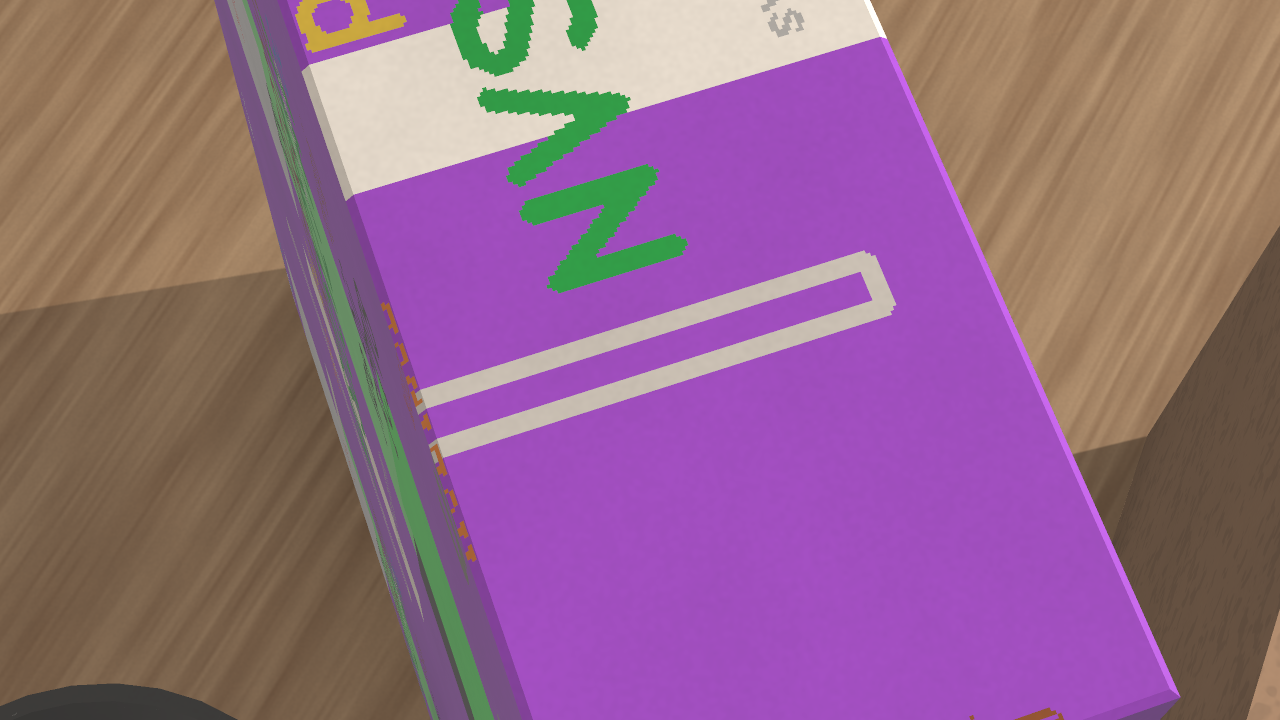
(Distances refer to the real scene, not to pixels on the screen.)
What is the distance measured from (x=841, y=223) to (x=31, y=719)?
22.9cm

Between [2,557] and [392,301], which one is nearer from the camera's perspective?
[392,301]

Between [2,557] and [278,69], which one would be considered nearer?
[278,69]

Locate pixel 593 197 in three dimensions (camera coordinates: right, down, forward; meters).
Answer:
(-0.004, -0.014, 0.213)

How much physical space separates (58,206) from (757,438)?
1.232 ft

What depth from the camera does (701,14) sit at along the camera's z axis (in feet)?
0.724

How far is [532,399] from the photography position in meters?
0.206

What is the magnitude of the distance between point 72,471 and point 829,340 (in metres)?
0.347

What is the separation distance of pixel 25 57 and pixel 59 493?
110 mm

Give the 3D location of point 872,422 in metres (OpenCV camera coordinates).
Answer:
(0.020, 0.005, 0.206)

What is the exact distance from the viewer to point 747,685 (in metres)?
0.197

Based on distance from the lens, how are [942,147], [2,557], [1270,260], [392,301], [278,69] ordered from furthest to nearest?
[942,147], [2,557], [1270,260], [278,69], [392,301]

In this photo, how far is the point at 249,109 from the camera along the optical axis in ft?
1.373

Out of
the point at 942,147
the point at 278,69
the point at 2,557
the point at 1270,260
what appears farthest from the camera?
the point at 942,147

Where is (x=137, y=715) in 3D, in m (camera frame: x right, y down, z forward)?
(-0.084, 0.059, 0.399)

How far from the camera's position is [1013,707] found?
197 mm

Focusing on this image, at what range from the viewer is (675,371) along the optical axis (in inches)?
8.15

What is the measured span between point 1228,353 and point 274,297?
0.217 metres

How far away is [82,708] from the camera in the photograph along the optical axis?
0.396 m

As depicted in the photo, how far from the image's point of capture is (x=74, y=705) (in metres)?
0.395

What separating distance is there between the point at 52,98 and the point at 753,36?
0.372m

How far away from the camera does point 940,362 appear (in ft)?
0.683
